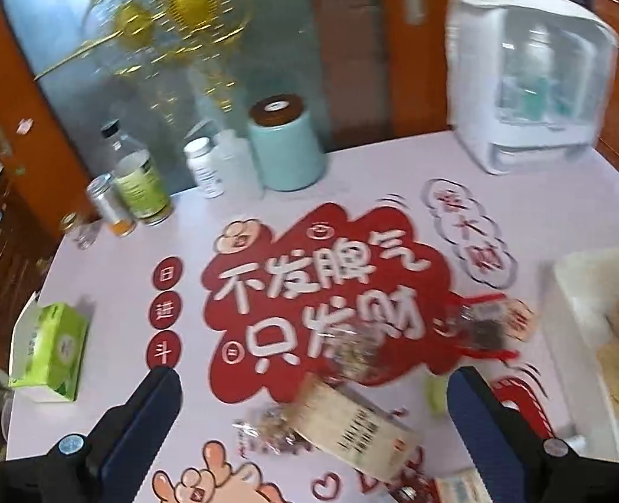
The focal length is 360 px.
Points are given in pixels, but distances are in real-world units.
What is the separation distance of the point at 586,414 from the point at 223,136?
55.3 cm

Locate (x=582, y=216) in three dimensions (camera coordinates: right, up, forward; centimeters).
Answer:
(41.6, 6.1, 44.0)

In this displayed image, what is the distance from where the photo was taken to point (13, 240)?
1.142 m

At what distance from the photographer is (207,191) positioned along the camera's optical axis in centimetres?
58.0

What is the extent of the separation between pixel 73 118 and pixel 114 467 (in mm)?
631

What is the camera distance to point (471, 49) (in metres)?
0.412

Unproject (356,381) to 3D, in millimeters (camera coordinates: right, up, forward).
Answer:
(48, -131, 351)

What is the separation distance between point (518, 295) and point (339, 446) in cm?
27.2

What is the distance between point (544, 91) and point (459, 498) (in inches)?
21.49

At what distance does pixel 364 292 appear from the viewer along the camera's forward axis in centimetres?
42.4

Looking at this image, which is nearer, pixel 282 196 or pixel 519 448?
pixel 519 448

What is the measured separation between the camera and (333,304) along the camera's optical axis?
1.376ft

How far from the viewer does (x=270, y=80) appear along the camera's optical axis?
55.1 cm

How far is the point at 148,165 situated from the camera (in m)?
0.516

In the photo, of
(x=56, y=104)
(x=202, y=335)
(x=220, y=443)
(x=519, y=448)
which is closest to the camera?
(x=519, y=448)

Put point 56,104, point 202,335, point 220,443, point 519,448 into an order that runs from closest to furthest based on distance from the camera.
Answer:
point 519,448
point 220,443
point 202,335
point 56,104

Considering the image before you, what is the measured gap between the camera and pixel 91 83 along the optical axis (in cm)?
47.0

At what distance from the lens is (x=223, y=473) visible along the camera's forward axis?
0.305m

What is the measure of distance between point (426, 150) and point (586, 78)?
31.0 centimetres

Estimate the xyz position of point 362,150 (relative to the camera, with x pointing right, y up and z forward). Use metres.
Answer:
(0.092, 0.177, 0.611)

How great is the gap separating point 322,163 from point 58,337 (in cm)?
46.6

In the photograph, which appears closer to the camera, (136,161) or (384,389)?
(384,389)

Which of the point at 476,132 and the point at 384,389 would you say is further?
the point at 476,132
